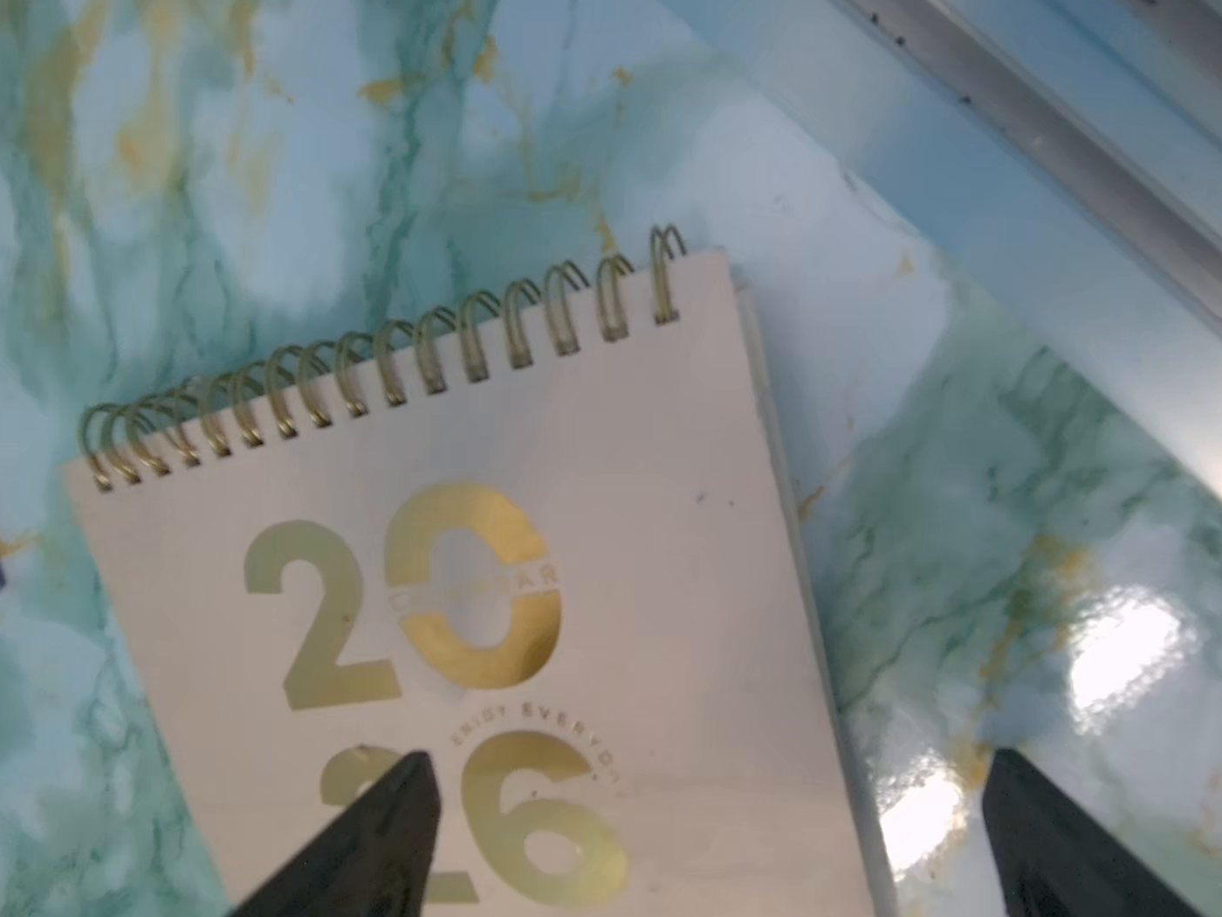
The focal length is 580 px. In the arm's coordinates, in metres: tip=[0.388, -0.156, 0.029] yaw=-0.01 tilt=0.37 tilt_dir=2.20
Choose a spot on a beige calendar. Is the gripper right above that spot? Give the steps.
Beige calendar: at (444, 536)
Where the gripper would land: (704, 766)
Offset right in the image ≈ -0.044 m
Offset up in the image ≈ 0.036 m
Image right, in the arm's axes = (cos(yaw), sin(yaw)) = (cos(-0.01), sin(-0.01)) = (1.000, -0.010)
Image up, in the arm's axes = (-sin(yaw), cos(yaw)) = (0.010, 1.000)
Move = offset right × image right + offset up × image up = -0.044 × (1.000, -0.010) + 0.036 × (0.010, 1.000) = (-0.044, 0.036) m
New position = tip + move = (0.388, -0.156) + (-0.044, 0.036) = (0.344, -0.120) m
Distance to move = √((-0.044)² + 0.036²) = 0.057 m
Lined up (within 0.02 m)? 0.057 ≥ 0.02, so no
